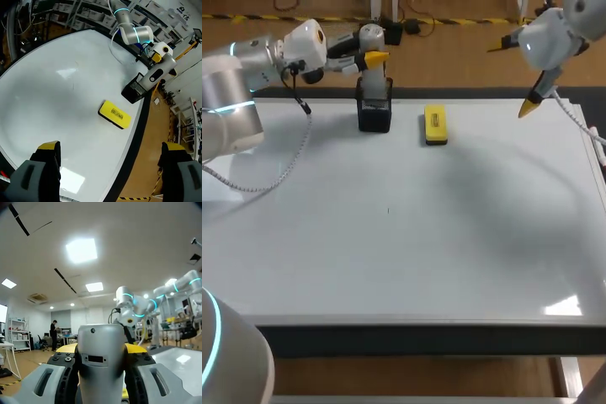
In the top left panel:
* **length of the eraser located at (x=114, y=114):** 11.3cm
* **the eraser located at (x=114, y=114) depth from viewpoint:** 28.6cm
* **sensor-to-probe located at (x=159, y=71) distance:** 23.6cm
